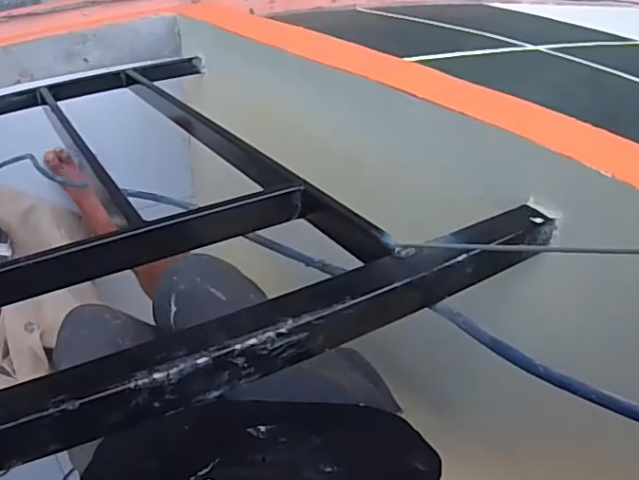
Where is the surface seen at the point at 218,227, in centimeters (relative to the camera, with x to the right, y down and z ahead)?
(-8.6, -1.1, 49.4)

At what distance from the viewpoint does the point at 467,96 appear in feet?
1.849

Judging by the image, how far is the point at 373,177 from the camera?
0.614 metres

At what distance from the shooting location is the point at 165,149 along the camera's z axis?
4.205ft

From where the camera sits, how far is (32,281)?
0.424 m

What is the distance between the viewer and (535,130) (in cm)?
48.8

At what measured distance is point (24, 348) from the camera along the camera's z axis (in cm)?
103.5

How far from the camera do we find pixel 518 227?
465mm

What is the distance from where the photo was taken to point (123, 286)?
1.183 metres

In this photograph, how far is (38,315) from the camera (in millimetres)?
1082
